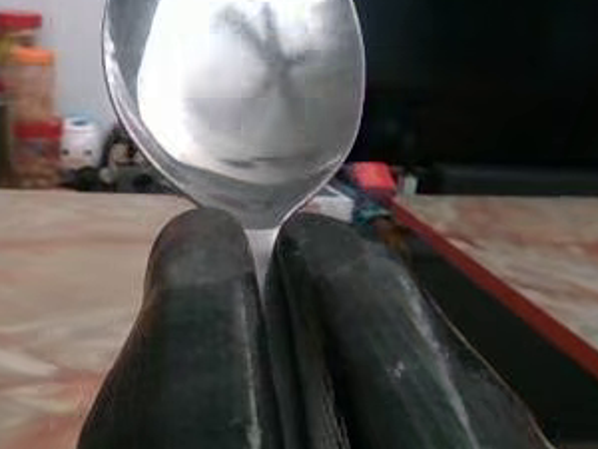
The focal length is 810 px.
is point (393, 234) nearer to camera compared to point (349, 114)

nope

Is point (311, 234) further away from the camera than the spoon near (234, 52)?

nope

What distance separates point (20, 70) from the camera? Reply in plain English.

The camera is separated from point (20, 70) by 1189 millimetres.

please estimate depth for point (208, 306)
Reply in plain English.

The distance between the lens and point (208, 306) is 72 millimetres.

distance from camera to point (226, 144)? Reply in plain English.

Looking through the camera, point (226, 144) is about 115 millimetres away.

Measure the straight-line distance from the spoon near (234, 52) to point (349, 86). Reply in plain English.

The vector from the spoon near (234, 52) to point (349, 86) has a length of 19 millimetres.

